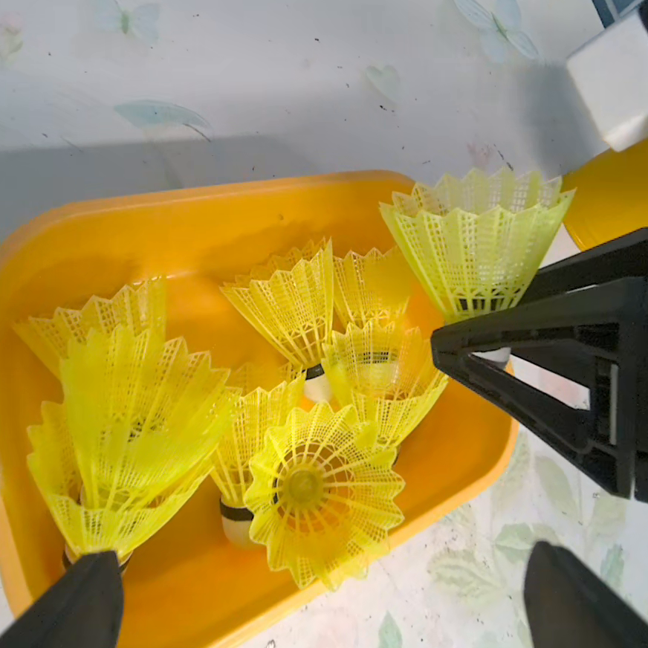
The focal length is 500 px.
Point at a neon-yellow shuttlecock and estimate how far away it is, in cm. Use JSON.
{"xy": [325, 488], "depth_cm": 23.9}
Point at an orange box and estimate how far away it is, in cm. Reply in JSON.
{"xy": [206, 597], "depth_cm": 20.5}
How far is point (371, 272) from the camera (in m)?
0.275
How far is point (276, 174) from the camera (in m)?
0.328
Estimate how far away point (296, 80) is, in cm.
36.1
